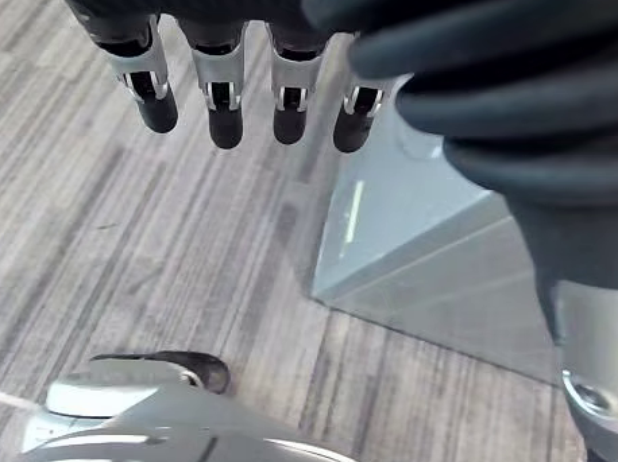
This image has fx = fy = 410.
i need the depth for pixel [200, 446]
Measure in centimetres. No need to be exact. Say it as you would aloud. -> Twenty-five centimetres.
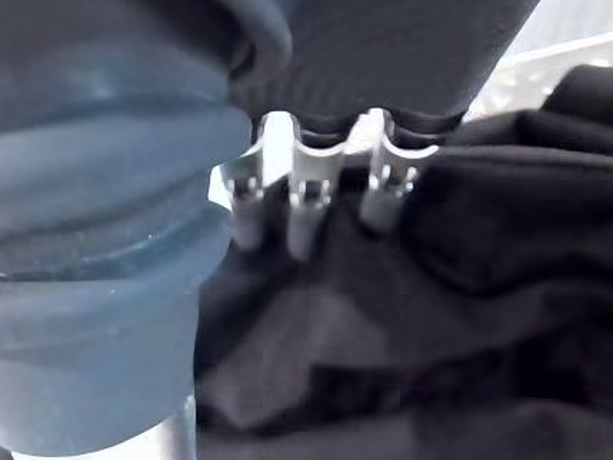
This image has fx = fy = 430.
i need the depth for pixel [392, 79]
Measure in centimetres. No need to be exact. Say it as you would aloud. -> Seven centimetres.
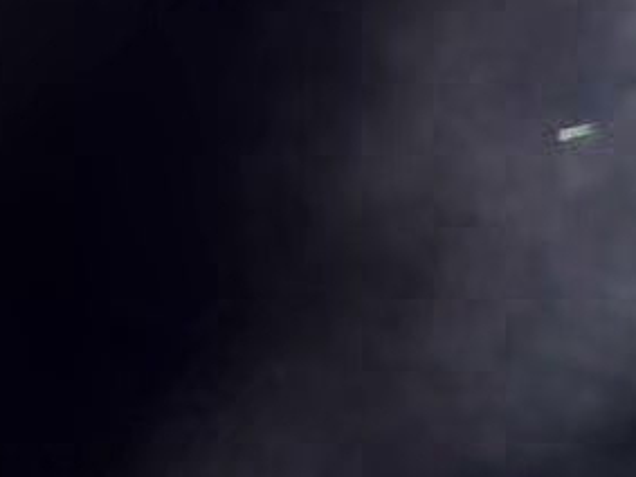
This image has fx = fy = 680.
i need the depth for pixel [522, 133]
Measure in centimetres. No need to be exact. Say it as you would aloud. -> Five centimetres.
